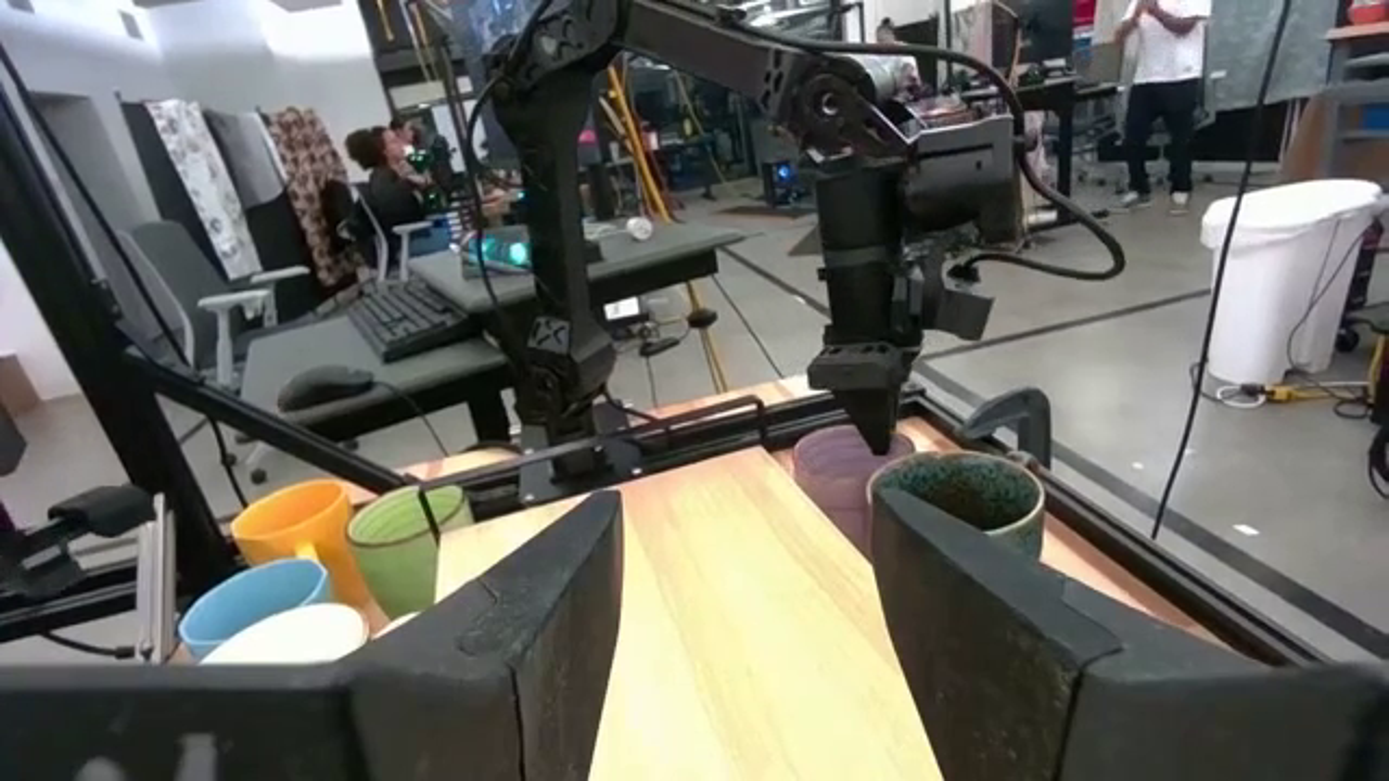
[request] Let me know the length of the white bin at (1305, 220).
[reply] Probably 0.695 m.
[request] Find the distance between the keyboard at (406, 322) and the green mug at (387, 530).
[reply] About 0.687 m, straight-line.
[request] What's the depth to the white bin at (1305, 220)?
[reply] The white bin at (1305, 220) sits about 2.109 m away.
